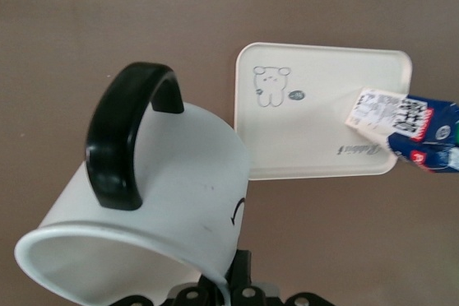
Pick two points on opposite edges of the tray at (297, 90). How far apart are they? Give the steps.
True size ≈ 21.9 cm
Edge pixels: (320, 177), (324, 47)
Apparent size = √((324 - 320)² + (177 - 47)²) = 130 px
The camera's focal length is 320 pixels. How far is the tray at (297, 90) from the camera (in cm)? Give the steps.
Depth = focal length · true size / apparent size = 320 · 21.9 / 130 = 53.9 cm
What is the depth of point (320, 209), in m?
0.587
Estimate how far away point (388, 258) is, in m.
0.657
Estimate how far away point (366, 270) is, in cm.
65.2
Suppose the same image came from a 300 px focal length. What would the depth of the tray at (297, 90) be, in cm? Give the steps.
Depth = focal length · true size / apparent size = 300 · 21.9 / 130 = 50.5 cm
